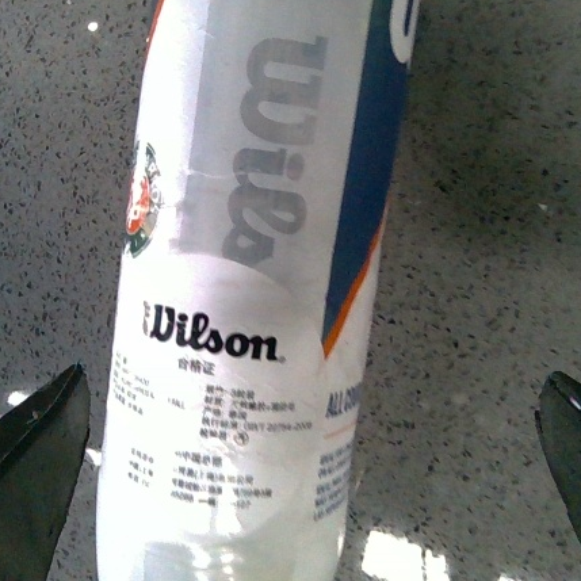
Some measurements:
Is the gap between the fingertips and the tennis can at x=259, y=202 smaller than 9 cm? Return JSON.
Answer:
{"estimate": true}
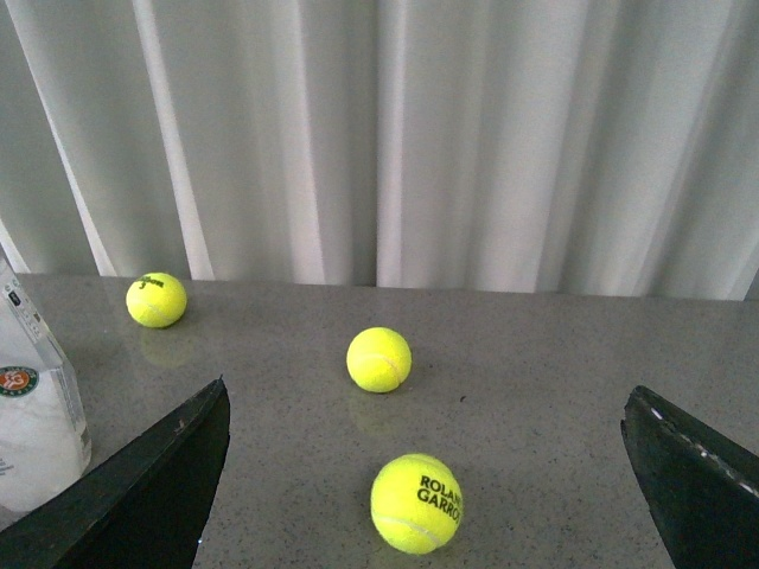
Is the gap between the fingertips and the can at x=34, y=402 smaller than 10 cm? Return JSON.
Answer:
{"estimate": false}
